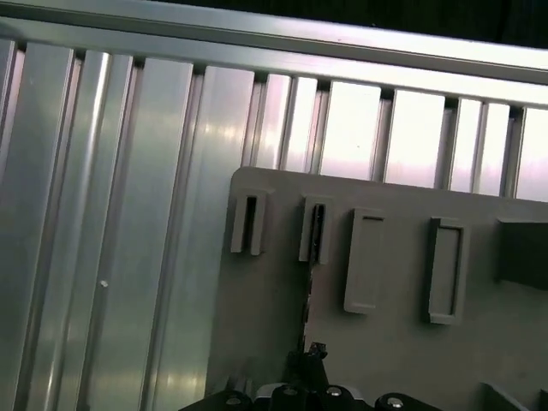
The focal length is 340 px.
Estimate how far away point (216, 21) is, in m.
0.207
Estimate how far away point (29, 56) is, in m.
0.209
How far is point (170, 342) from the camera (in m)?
0.207
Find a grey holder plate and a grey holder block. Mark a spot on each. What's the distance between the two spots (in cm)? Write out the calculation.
Grey holder plate: pixel (429, 310), depth ≈ 18.9 cm
Grey holder block: pixel (449, 235), depth ≈ 19.0 cm
Difference in the image plane ≈ 4.4 cm
Depth difference = 19.0 - 18.9 = 0.1 cm
Straight-line distance = √(difference in the image plane² + depth difference²) = √(4.4² + 0.1²) = 4.4 cm
